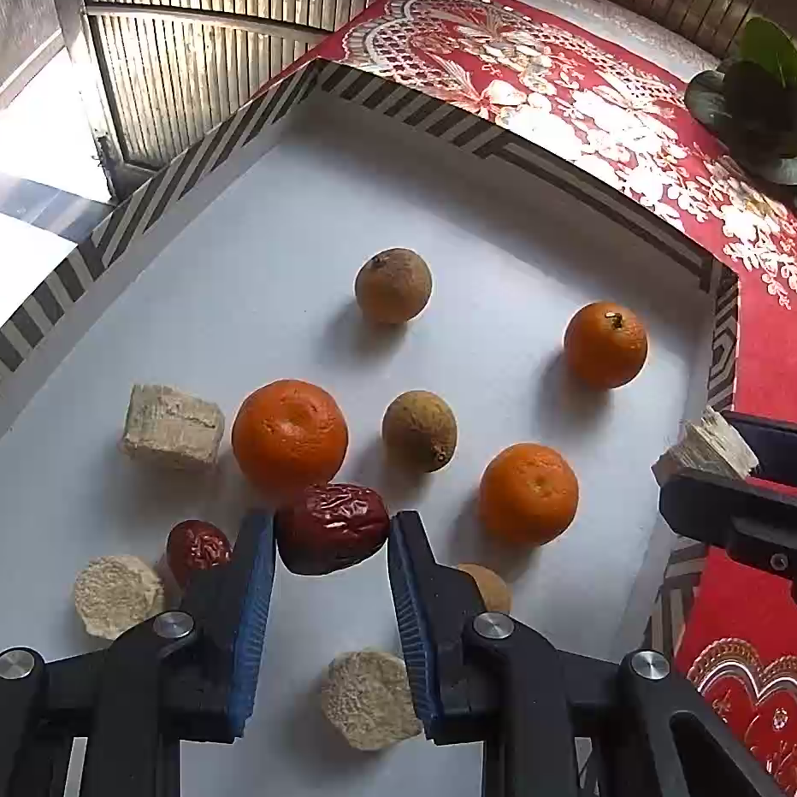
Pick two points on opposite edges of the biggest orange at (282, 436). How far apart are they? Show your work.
True size ≈ 3.3 cm
Endpoints: (234, 453), (343, 417)
Size in the image = √((343 - 234)² + (453 - 417)²) = 115 px
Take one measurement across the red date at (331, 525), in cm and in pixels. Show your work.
True size ≈ 2.0 cm
Endpoints: (319, 484), (344, 568)
Size in the image = √((344 - 319)² + (568 - 484)²) = 88 px
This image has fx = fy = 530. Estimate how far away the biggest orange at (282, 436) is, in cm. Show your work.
Distance from the camera = focal length · true size / size in the image = 530 · 3.3 / 115 = 15.2 cm
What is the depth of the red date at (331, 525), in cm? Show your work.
Distance from the camera = focal length · true size / size in the image = 530 · 2.0 / 88 = 12.0 cm
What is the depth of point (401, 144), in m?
0.228
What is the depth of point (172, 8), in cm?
69.7
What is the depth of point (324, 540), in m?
0.115
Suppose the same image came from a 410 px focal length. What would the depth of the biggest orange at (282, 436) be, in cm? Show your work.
Distance from the camera = focal length · true size / size in the image = 410 · 3.3 / 115 = 11.8 cm
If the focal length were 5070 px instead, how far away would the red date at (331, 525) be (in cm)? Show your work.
Distance from the camera = focal length · true size / size in the image = 5070 · 2.0 / 88 = 115.2 cm
